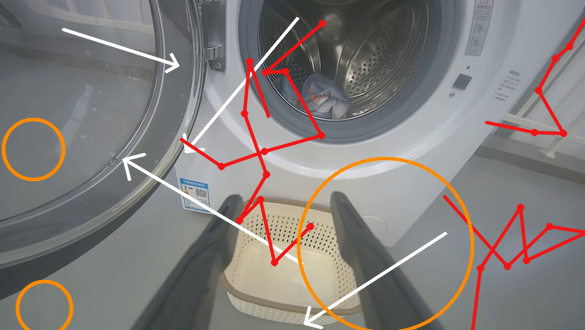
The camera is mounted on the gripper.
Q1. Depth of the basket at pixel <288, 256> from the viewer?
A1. It's 53.8 centimetres away.

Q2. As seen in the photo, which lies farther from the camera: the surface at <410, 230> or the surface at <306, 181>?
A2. It's the surface at <410, 230>.

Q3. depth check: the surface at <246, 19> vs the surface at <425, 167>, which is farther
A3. The surface at <425, 167>.

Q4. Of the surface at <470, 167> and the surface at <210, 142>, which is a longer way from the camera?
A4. The surface at <470, 167> is more distant.

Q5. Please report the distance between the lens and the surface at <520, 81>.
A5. Roughly 31.4 centimetres.

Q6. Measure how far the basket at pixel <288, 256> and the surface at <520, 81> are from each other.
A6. About 54.4 centimetres apart.

